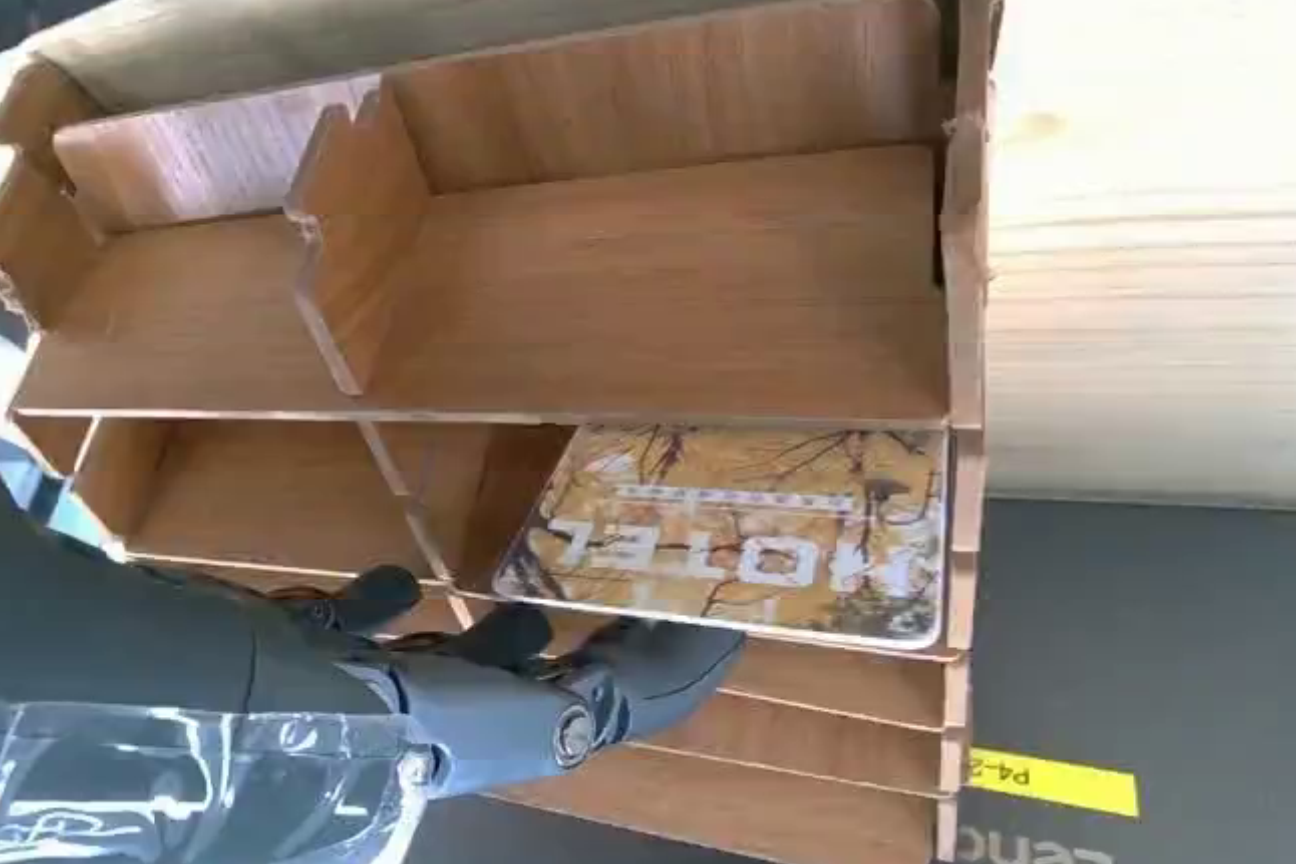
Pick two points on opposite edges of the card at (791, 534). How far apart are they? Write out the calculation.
Real size ≈ 5.2 cm
Edge pixels: (526, 526), (943, 539)
Size in pixels = √((943 - 526)² + (539 - 526)²) = 417 px
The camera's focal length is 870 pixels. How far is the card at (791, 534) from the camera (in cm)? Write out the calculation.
Depth = focal length × real size / size in pixels = 870 × 5.2 / 417 = 10.8 cm
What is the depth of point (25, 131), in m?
0.201
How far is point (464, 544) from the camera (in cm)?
18.4
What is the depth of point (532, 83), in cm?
14.9
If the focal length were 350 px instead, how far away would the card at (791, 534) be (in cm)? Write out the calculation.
Depth = focal length × real size / size in pixels = 350 × 5.2 / 417 = 4.4 cm
